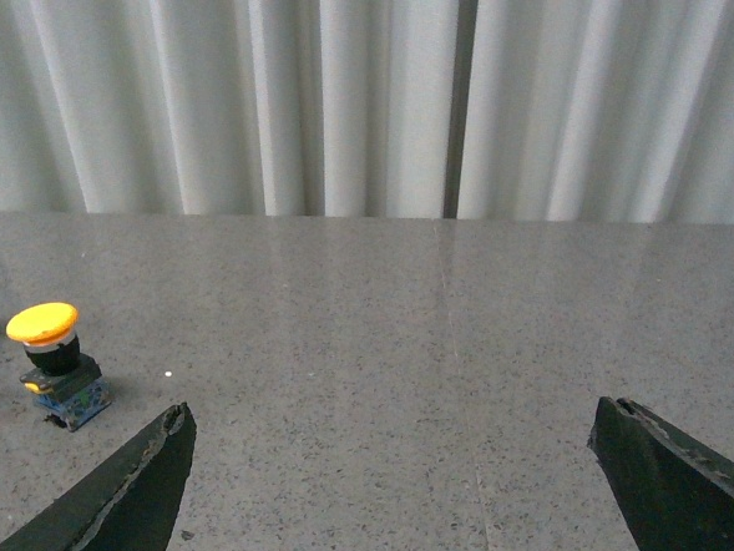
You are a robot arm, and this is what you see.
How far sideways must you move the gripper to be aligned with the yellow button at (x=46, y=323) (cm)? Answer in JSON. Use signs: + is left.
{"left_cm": 18.4}
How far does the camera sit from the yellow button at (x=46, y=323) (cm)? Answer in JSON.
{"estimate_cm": 29.5}
